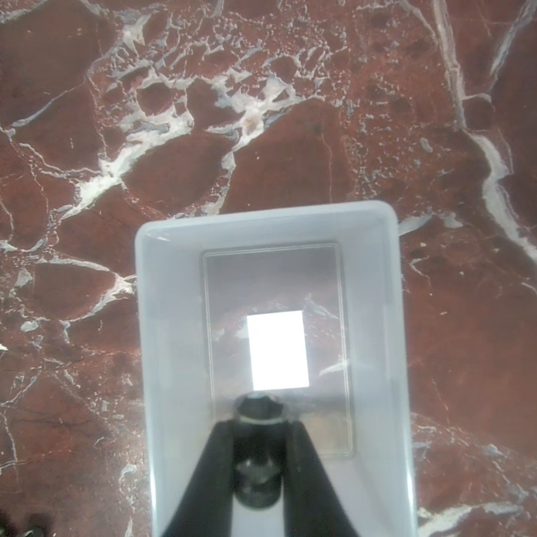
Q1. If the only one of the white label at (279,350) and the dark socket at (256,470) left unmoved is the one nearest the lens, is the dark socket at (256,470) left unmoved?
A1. yes

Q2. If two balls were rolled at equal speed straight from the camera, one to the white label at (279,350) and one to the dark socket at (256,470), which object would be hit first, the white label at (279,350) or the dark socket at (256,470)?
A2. the dark socket

